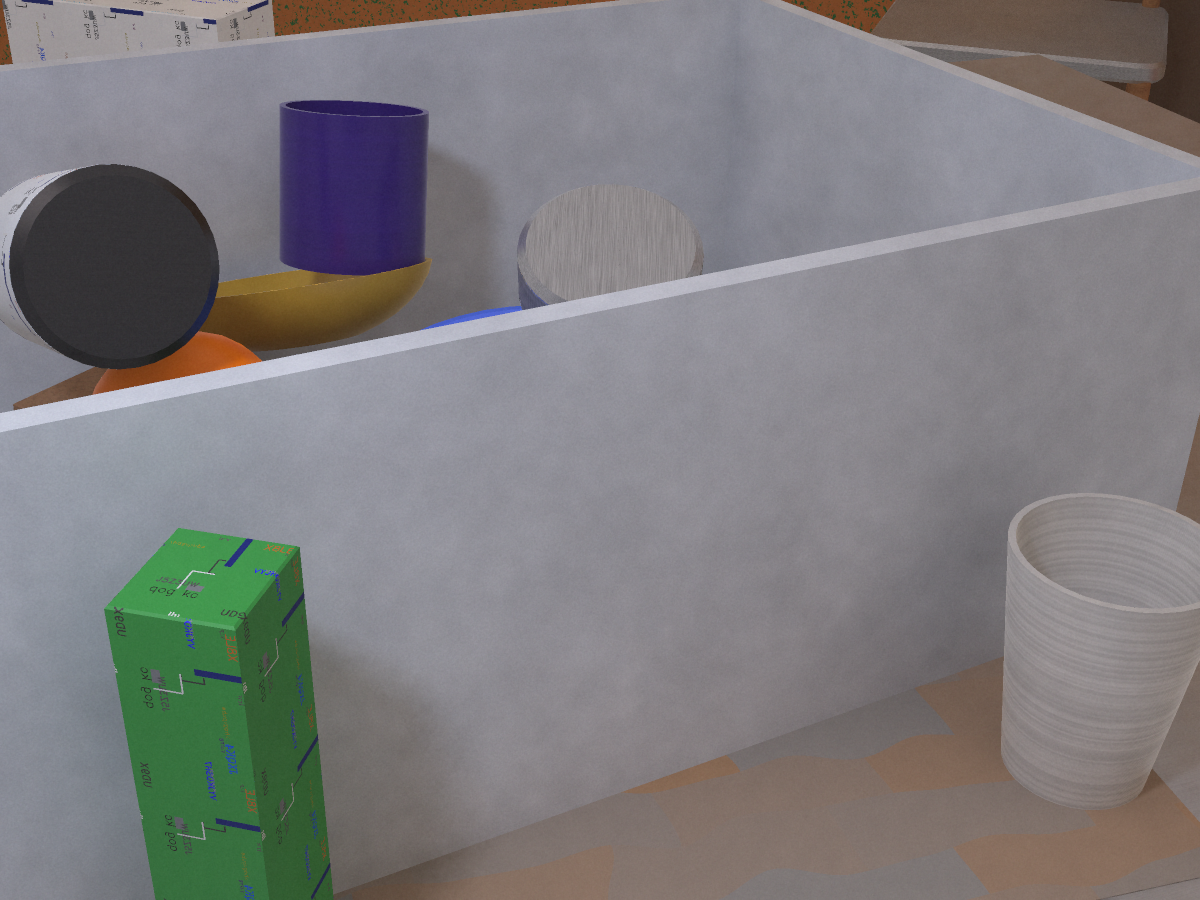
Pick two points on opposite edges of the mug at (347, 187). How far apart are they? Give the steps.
Physical size ≈ 7.3 cm
Endpoints: (279, 187), (426, 187)
Size in pixels = 426 − 279 = 147 px
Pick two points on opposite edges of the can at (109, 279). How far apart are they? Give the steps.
Physical size ≈ 7.3 cm
Endpoints: (109, 164), (109, 368)
Size in pixels = 368 − 164 = 204 px
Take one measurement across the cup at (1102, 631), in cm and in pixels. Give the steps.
Physical size ≈ 13.0 cm
Endpoints: (1096, 809), (1107, 494)
Size in pixels = √((1107 − 1096)² + (809 − 494)²) = 315 px
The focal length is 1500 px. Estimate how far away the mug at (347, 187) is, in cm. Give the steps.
Depth = focal length × physical size ÷ size in pixels = 1500 × 7.3 ÷ 147 = 74.5 cm
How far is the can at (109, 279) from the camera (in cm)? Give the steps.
Depth = focal length × physical size ÷ size in pixels = 1500 × 7.3 ÷ 204 = 53.7 cm
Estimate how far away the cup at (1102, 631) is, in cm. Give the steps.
Depth = focal length × physical size ÷ size in pixels = 1500 × 13.0 ÷ 315 = 61.9 cm
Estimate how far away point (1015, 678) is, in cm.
60.8
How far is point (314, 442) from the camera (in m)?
0.48
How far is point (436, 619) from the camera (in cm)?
53.3
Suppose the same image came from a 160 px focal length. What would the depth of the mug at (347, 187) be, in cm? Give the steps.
Depth = focal length × physical size ÷ size in pixels = 160 × 7.3 ÷ 147 = 7.9 cm
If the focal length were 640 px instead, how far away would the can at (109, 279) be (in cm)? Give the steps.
Depth = focal length × physical size ÷ size in pixels = 640 × 7.3 ÷ 204 = 22.9 cm
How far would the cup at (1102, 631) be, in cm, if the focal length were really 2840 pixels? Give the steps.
Depth = focal length × physical size ÷ size in pixels = 2840 × 13.0 ÷ 315 = 117.2 cm
